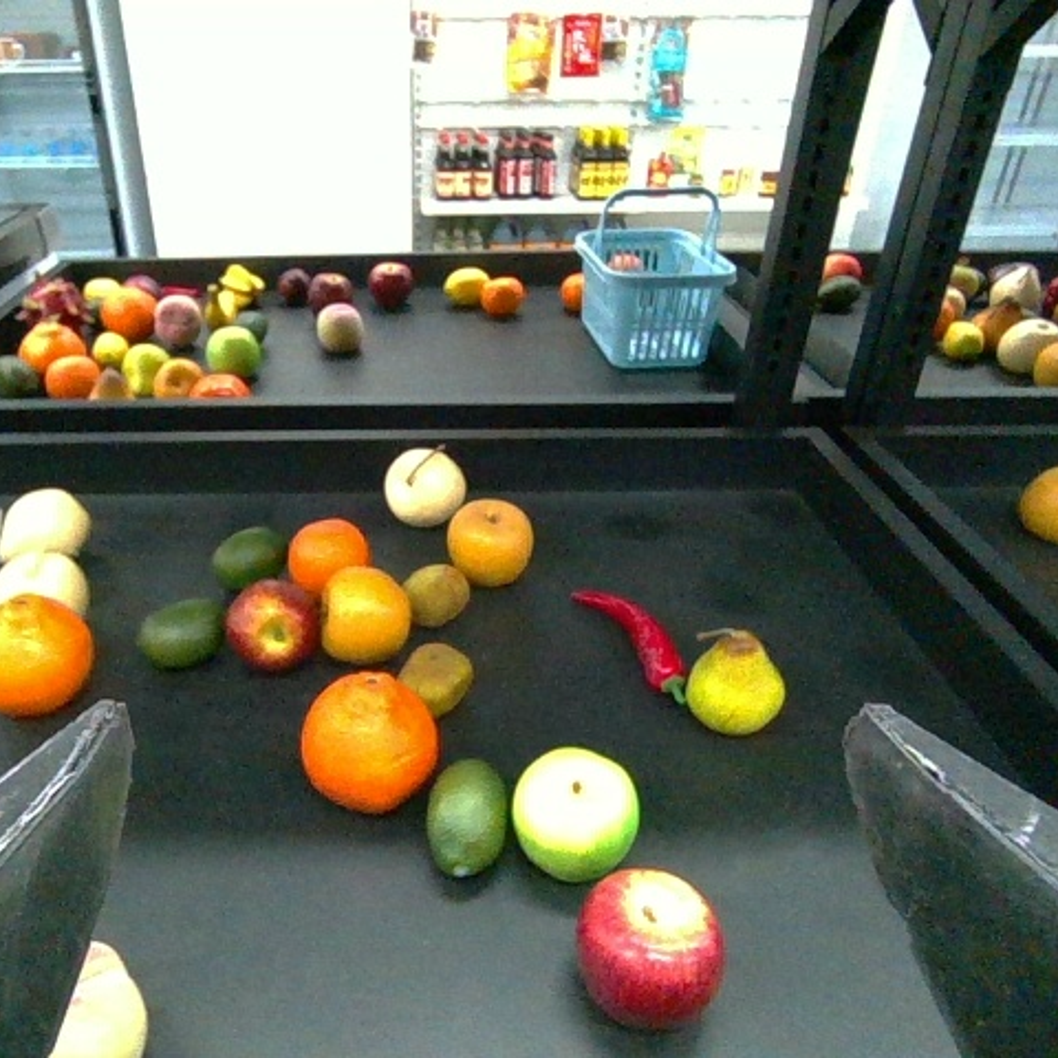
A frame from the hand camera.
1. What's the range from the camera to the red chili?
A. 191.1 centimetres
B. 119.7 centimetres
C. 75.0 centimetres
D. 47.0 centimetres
C
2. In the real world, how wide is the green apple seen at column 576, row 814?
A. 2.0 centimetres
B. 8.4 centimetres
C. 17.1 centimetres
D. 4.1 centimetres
B
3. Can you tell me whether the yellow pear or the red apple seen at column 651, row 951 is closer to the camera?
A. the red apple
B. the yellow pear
A
